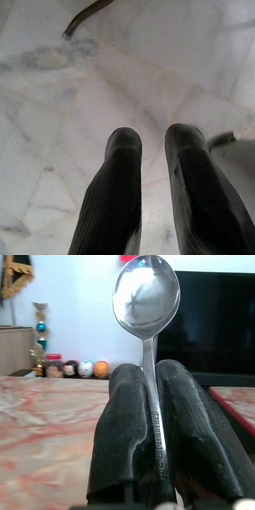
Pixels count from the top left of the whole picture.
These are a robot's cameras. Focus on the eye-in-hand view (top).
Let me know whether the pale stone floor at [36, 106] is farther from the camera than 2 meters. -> No
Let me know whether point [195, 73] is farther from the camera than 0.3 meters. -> Yes
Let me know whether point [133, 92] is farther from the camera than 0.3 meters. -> Yes
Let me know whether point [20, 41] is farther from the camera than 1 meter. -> No
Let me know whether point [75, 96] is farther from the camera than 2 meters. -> No
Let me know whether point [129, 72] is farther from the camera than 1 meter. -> No
